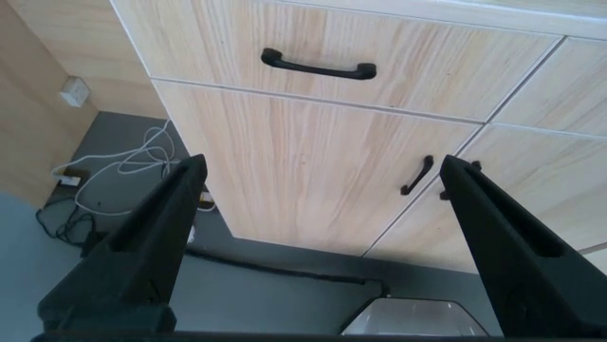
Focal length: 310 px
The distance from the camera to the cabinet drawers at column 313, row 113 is 481 mm.
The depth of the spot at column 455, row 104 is 424 mm.
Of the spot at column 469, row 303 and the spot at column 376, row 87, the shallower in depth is the spot at column 376, row 87.
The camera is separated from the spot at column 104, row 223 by 1167 mm.
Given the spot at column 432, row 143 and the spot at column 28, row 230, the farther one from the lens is the spot at column 28, row 230.
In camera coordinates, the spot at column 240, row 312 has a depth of 1073 mm.
